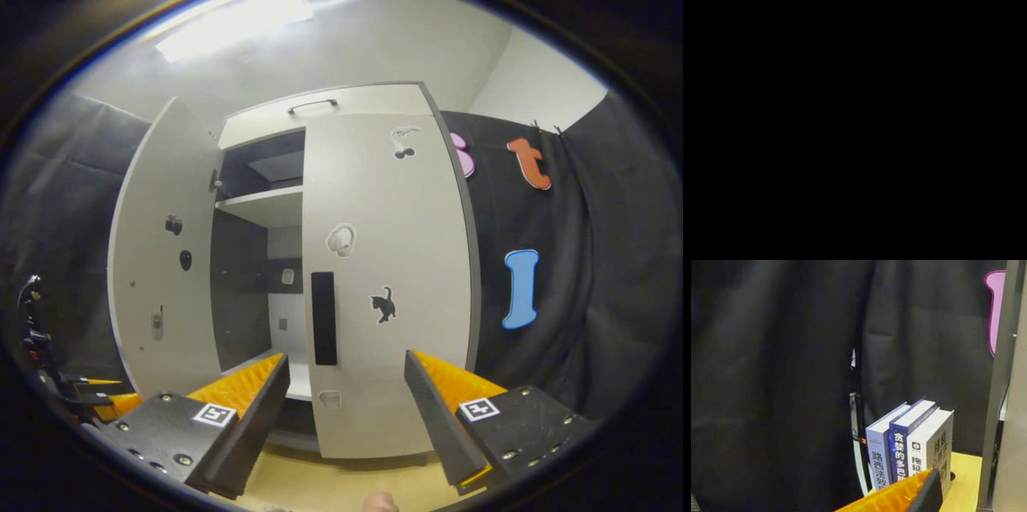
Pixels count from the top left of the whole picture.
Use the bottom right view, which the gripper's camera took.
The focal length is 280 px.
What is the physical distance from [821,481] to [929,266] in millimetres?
718

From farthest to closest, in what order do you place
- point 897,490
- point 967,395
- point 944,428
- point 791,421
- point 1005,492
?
point 967,395, point 791,421, point 944,428, point 1005,492, point 897,490

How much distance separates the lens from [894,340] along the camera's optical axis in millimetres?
738

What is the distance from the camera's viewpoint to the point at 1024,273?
0.865ft

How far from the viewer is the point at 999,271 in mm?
578

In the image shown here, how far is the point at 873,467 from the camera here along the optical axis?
49.4 centimetres

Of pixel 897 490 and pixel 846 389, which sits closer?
pixel 897 490

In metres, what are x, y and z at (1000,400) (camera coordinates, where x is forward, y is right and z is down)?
(0.327, 0.182, 0.025)

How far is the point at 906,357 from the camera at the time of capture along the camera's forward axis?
771mm

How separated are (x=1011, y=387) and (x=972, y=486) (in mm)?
445

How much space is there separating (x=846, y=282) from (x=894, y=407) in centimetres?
40.4

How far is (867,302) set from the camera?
70.5cm

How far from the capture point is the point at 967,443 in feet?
2.564

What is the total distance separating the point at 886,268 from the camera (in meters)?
0.677

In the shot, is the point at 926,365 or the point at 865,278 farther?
the point at 926,365

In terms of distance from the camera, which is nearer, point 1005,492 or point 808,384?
point 1005,492

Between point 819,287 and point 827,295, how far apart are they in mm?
32

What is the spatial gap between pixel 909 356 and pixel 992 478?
0.481m

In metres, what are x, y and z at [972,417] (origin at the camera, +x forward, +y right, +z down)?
(0.744, 0.318, 0.106)

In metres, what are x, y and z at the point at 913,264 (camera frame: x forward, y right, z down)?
(0.690, 0.122, -0.376)

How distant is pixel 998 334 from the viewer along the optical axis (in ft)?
1.001

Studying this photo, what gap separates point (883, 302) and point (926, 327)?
0.145 m

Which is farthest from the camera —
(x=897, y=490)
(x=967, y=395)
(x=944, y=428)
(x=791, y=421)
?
(x=967, y=395)
